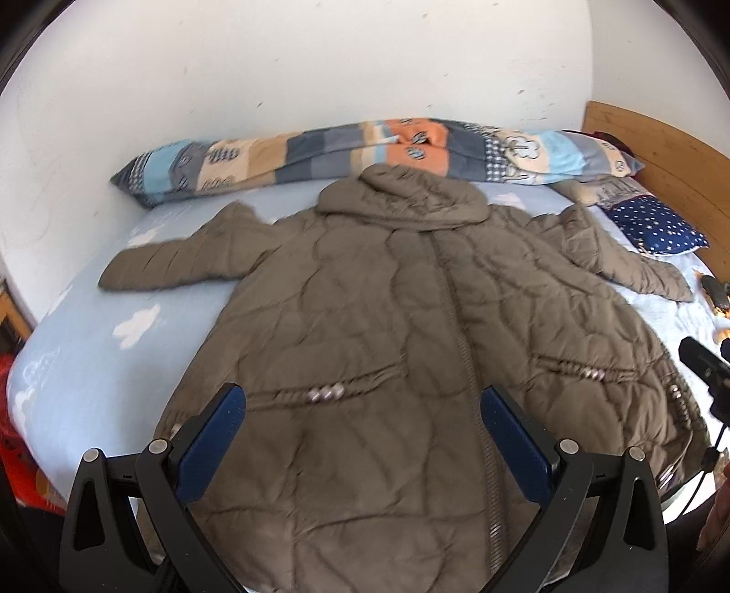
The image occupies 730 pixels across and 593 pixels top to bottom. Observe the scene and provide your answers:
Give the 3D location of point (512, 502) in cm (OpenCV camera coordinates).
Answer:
(10.2, 13.6, 13.6)

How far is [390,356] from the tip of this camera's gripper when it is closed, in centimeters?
10.5

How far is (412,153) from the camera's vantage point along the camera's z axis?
26.45 inches

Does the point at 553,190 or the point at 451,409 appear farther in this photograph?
the point at 553,190

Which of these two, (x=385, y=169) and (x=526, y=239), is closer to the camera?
(x=526, y=239)

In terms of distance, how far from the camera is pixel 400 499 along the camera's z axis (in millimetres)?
147

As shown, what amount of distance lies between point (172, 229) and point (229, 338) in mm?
526

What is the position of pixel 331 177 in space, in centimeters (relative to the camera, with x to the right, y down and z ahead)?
(-8.8, -35.0, 72.2)

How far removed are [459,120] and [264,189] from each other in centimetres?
87.7

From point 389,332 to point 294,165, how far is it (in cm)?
63.5

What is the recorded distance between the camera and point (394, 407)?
202 mm

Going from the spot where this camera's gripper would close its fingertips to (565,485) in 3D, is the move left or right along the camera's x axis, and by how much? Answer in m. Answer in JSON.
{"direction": "right", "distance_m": 0.051}

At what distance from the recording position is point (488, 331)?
0.807ft

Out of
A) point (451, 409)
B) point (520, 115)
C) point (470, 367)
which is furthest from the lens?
point (520, 115)

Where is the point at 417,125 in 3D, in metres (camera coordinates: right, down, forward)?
(0.153, -0.511, 0.679)

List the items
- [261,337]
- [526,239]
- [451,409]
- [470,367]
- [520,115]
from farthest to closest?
[520,115] → [526,239] → [261,337] → [470,367] → [451,409]

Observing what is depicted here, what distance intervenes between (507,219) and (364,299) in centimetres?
33.9

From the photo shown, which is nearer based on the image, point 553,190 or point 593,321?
point 593,321

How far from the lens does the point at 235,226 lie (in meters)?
0.382

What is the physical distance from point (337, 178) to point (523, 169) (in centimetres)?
53.9

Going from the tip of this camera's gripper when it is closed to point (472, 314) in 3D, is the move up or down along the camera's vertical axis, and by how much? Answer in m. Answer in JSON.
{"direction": "up", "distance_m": 0.025}

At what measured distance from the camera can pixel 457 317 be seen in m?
0.263

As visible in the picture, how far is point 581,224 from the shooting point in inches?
14.20

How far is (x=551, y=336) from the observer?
9.04 inches

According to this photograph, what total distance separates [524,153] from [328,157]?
552 millimetres

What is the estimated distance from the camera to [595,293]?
0.862 feet

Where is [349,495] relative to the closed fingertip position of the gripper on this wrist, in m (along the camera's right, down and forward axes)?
(-0.009, 0.090, 0.023)
